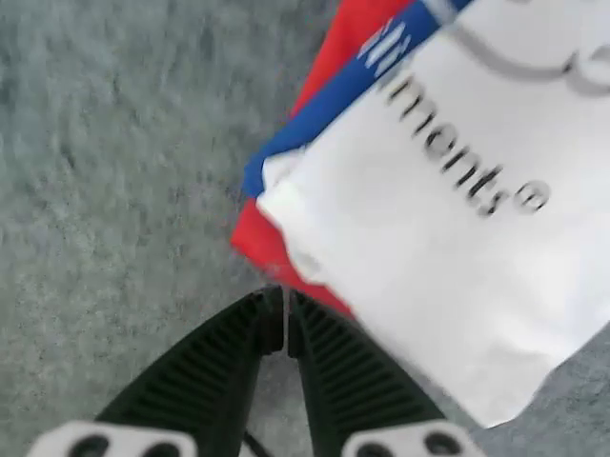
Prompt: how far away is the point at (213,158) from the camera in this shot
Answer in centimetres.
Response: About 23.6 cm

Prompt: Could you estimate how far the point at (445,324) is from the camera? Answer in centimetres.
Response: About 17.2 cm

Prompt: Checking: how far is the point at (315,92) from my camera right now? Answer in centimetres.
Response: About 20.6 cm

